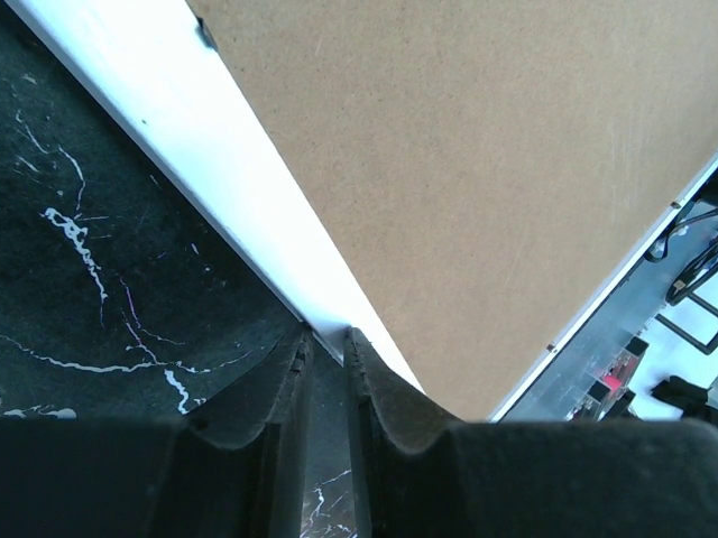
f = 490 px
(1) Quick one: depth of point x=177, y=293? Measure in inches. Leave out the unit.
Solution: 5.0
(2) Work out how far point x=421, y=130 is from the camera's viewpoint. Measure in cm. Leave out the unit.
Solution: 12.9
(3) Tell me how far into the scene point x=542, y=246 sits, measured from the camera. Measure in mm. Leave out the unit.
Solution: 236
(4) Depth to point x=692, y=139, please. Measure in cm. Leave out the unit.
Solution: 33.0
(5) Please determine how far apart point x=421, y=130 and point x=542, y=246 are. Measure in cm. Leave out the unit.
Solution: 13.1
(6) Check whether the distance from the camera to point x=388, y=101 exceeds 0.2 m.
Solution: No
